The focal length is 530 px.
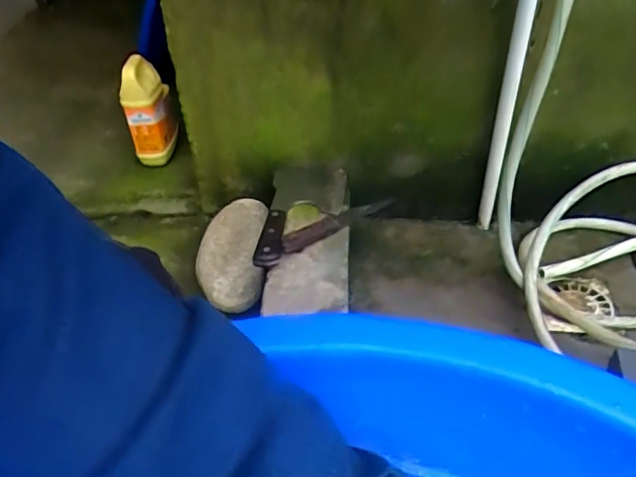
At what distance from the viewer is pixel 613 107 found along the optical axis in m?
0.914

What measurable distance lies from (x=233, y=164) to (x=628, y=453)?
85.7 cm

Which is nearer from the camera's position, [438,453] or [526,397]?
[526,397]

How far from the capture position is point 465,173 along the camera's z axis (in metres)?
1.000

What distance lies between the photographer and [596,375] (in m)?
0.241

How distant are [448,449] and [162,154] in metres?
0.937

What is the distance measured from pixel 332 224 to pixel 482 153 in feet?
1.102

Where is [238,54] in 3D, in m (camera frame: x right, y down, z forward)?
(-0.135, -0.308, 0.880)

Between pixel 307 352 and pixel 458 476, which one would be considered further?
pixel 458 476

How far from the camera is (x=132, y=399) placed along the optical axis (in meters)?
0.177

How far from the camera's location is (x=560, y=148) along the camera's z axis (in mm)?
999

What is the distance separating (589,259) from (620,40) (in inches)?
14.76

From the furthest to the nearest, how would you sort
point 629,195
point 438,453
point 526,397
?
1. point 629,195
2. point 438,453
3. point 526,397

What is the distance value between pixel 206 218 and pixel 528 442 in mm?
901

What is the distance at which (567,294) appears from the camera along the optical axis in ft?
3.301

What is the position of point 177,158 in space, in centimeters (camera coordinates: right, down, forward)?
(-30.4, -17.3, 112.7)

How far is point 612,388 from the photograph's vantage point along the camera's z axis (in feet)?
0.780

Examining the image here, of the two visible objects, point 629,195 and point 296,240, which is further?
point 629,195

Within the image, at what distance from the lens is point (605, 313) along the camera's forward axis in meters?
0.959

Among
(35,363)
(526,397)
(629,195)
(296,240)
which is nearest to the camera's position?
(35,363)

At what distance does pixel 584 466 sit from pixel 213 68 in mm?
794

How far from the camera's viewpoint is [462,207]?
1.067m

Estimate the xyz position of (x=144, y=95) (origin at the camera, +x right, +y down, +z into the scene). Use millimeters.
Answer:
(-340, -281, 1023)
